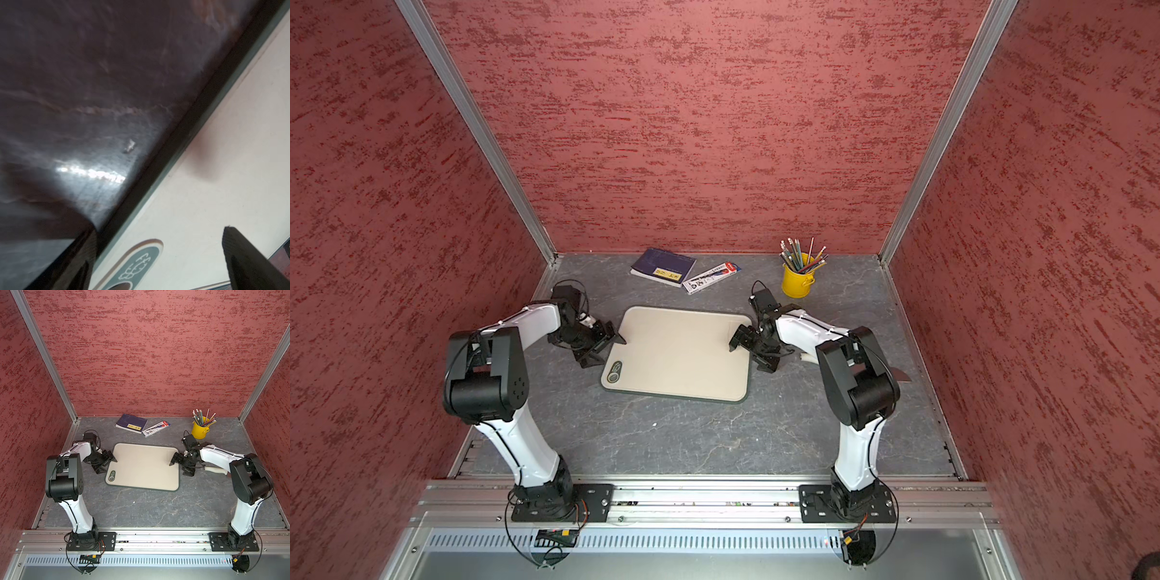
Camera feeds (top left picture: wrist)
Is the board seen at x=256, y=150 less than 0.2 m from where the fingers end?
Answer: Yes
